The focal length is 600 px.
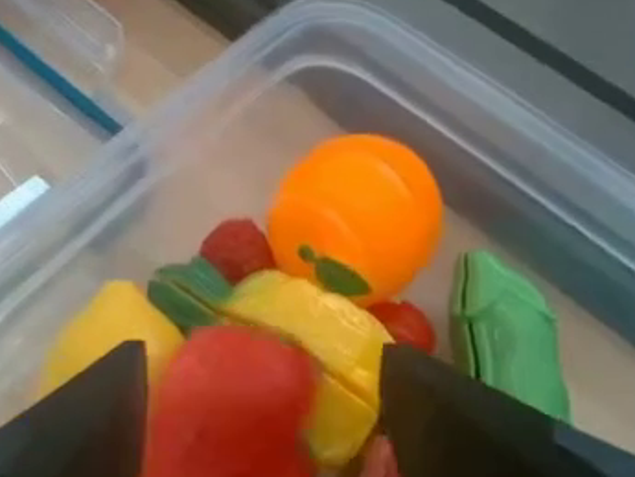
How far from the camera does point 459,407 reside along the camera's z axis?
0.274ft

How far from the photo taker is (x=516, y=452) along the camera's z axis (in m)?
0.072

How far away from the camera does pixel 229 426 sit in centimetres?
12.7

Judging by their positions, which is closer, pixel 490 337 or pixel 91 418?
pixel 91 418

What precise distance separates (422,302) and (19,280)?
0.453 feet

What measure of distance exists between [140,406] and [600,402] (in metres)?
0.186

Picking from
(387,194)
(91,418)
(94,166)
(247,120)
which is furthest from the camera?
(247,120)

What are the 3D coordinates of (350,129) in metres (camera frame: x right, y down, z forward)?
(0.012, -0.044, 0.251)

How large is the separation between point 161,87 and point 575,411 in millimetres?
194

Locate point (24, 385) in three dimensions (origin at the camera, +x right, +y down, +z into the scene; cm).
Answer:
(-9.2, 4.6, 17.5)

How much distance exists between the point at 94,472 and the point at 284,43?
5.69 inches

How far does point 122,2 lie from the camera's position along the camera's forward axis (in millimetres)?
258

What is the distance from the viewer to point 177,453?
12.2cm

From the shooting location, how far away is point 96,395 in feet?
0.241

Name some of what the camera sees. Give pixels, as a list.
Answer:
- clear tupperware (554, 146)

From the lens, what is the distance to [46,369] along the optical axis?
0.148 metres

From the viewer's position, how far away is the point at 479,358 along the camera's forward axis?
7.39 inches

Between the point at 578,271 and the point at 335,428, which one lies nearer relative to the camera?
the point at 335,428
